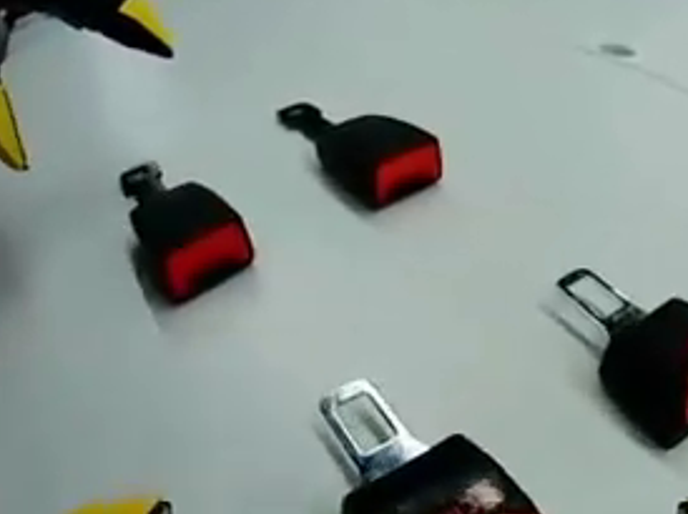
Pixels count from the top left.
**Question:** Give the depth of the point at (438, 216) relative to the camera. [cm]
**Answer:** The camera is 28.1cm from the point at (438, 216).

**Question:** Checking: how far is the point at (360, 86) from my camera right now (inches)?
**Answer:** Looks like 17.3in.

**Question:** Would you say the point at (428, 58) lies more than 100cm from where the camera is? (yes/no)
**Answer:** No.

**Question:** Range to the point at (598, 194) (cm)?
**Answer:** Estimated at 28.2cm.

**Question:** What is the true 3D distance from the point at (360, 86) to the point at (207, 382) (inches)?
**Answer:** Somewhere around 12.2in.

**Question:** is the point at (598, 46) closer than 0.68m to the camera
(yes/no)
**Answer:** Yes.

